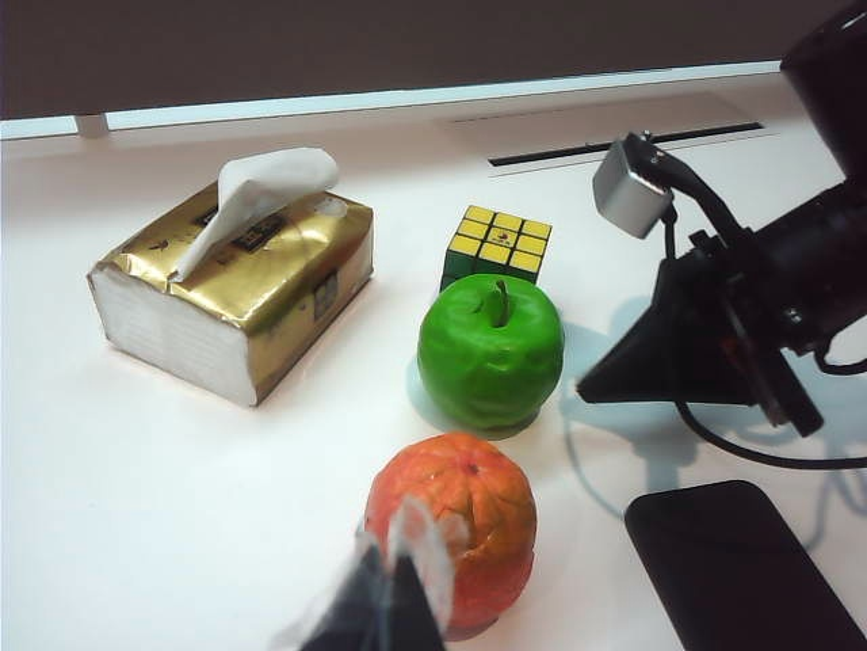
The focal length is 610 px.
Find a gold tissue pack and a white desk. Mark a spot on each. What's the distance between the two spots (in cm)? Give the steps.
Gold tissue pack: pixel (237, 290), depth ~ 31.3 cm
White desk: pixel (161, 490), depth ~ 29.3 cm
Difference across the image ~ 10.0 cm
Depth difference = 31.3 - 29.3 = 2.0 cm
Straight-line distance = sqrt(difference across the image**2 + depth difference**2) = sqrt(10.0**2 + 2.0**2) = 10.2 cm
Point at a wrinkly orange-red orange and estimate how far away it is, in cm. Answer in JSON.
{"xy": [454, 521], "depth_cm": 22.4}
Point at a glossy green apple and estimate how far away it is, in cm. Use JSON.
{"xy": [492, 350], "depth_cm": 29.6}
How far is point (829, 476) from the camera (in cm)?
34.7
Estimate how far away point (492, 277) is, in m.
0.332
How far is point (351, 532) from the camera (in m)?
0.289
